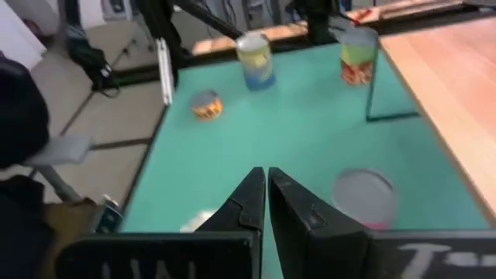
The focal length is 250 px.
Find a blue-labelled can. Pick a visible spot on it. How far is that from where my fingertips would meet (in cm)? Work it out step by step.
Where the fingertips would meet: at (271, 181), depth ≈ 10.9 cm
Blue-labelled can: at (252, 43), depth ≈ 50.9 cm
Forward = object depth - fingertip depth = 50.9 - 10.9 = 40.0 cm
Right of the fingertips ≈ 0.1 cm
Down from the fingertips ≈ -21.1 cm
Total distance = sqrt(forward^2 + right^2 + down^2) = sqrt(40.0^2 + 0.1^2 + (-21.1)^2) = 45.2 cm
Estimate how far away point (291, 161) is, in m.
0.400
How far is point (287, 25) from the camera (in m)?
0.721
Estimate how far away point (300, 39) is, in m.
0.634
